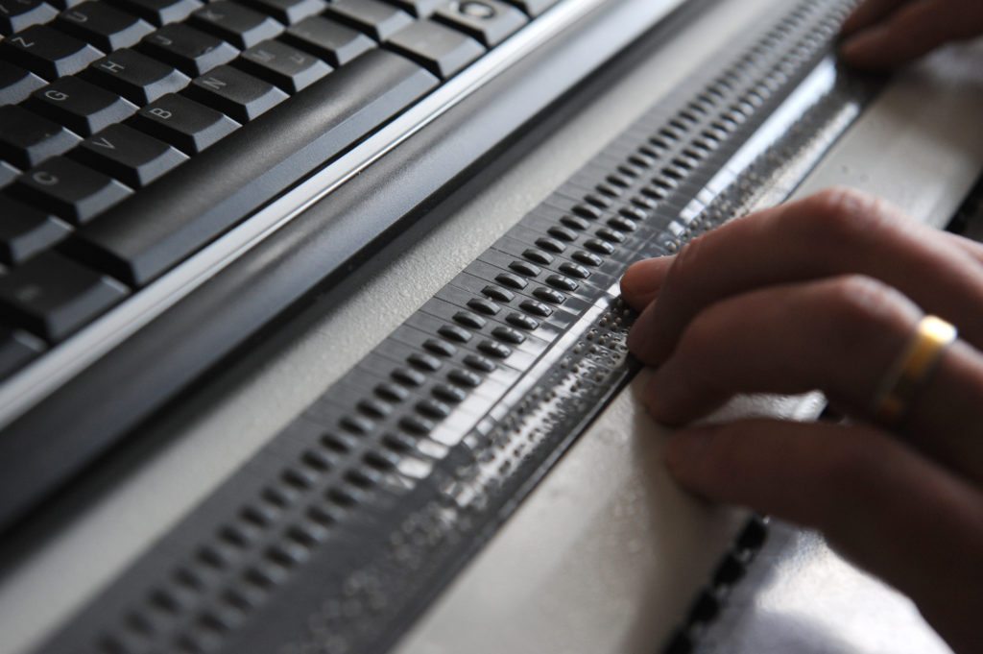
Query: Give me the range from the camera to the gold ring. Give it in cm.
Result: That's 28.1 cm.
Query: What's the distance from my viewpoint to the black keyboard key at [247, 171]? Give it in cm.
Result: The camera is 31.1 cm from the black keyboard key at [247, 171].
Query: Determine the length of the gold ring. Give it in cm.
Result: I'd say 2.3 cm.
